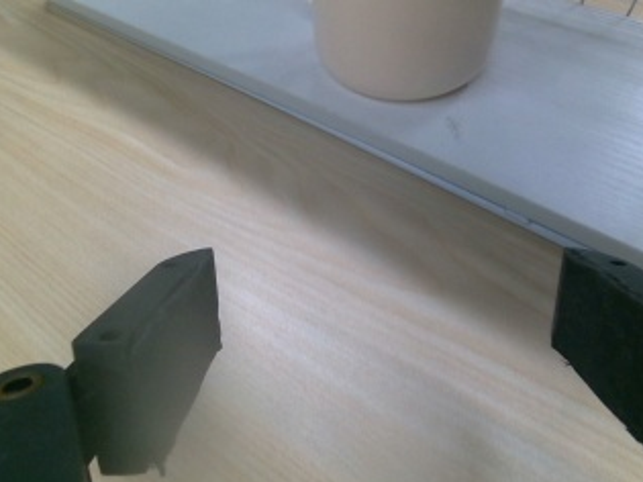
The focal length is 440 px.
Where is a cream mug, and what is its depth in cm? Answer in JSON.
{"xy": [403, 47], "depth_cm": 17.8}
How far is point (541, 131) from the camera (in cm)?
18.9
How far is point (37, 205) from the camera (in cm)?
19.6
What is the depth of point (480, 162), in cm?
17.9
